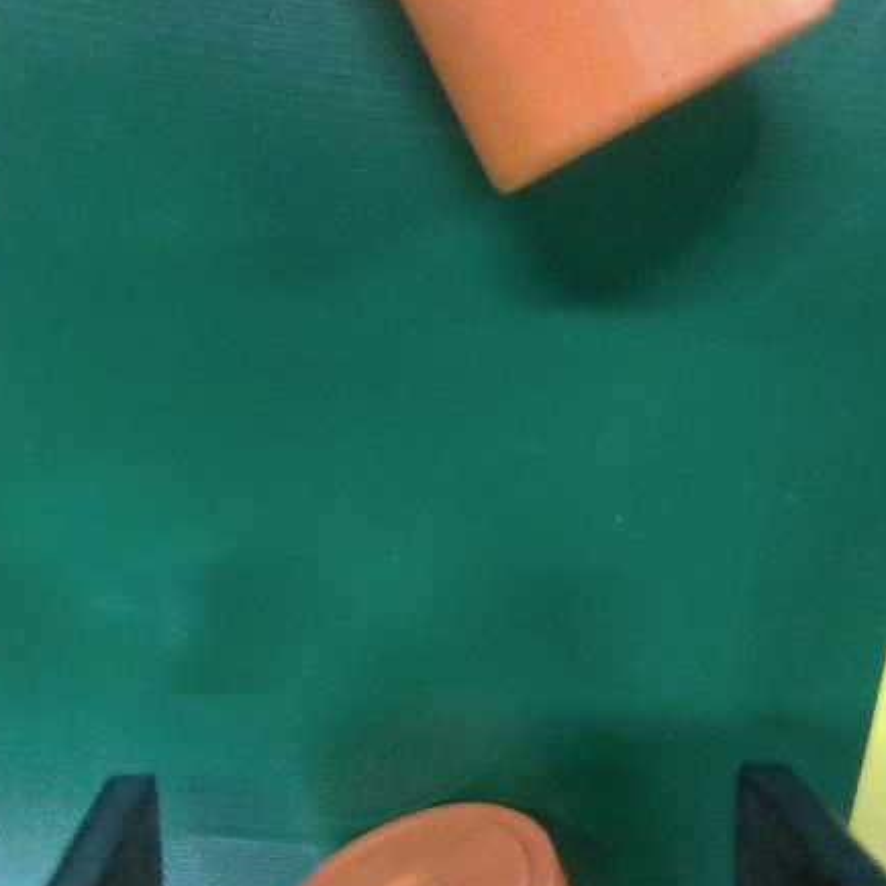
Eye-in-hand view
Relative to the jaws and in their own frame, the orange cylinder @ (556, 52) is 0.4 inches right, 4.3 inches up and 1.4 inches back.
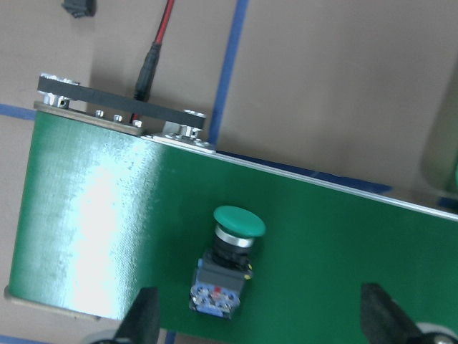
Relative to the jaws and in their own frame, the green-capped button @ (240, 222) is 0.2 inches left, 0.5 inches up and 3.4 inches forward.
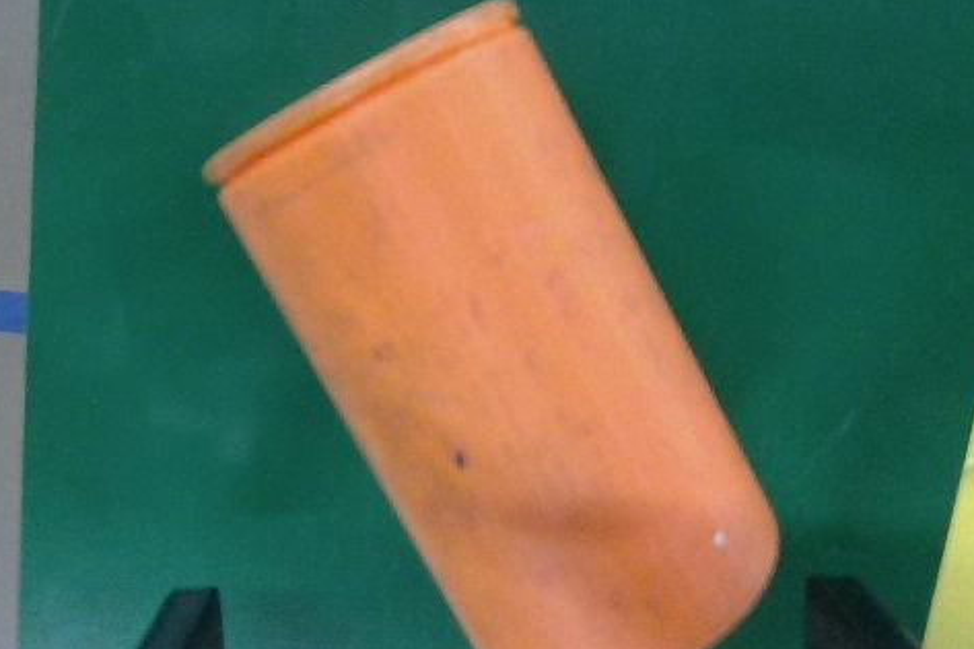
Relative to the jaws and in their own frame, the orange cylinder @ (425, 217) is 0.5 inches left, 2.6 inches up and 1.3 inches back.
